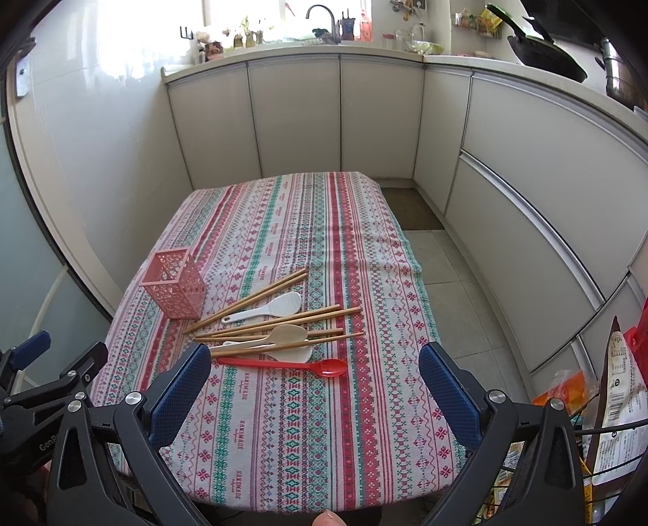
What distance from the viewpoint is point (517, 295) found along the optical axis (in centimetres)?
55.5

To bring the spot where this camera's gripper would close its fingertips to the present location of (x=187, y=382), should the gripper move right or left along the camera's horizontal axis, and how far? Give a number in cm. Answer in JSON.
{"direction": "left", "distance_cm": 5.4}

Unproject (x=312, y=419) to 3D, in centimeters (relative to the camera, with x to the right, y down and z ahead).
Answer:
(-0.6, 18.8, 28.0)

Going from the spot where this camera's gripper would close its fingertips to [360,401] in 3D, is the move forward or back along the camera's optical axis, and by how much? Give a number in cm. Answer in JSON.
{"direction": "forward", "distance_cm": 16.4}

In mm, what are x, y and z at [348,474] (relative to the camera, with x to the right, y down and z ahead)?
(38, 242, 226)

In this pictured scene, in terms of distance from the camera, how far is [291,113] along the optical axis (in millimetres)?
963

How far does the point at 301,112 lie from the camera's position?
0.96 metres

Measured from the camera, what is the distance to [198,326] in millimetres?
373

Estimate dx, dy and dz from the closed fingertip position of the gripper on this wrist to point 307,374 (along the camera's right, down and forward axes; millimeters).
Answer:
(-14, 103, 196)

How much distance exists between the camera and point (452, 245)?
97.4 centimetres

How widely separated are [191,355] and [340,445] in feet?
0.83

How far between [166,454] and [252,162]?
1.22 meters

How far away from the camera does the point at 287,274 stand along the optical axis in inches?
17.64

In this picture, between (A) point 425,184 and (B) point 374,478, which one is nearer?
(B) point 374,478

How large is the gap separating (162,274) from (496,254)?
89.5cm

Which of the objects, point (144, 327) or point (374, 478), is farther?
point (144, 327)

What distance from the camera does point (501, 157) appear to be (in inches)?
20.98

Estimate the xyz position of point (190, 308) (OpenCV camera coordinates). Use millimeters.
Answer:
(-206, 57, 364)

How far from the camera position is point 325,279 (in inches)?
17.37

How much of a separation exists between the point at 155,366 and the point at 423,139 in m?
1.33

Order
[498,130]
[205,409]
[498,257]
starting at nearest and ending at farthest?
[205,409], [498,130], [498,257]

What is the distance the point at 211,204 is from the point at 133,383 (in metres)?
0.52

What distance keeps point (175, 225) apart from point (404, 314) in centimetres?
60.4

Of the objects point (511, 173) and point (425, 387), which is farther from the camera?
point (511, 173)

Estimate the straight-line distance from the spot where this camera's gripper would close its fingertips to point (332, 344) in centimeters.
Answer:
23.6

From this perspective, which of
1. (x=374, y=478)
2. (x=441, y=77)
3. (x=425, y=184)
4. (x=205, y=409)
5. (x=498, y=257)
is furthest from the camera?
(x=425, y=184)

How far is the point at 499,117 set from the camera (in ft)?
1.57
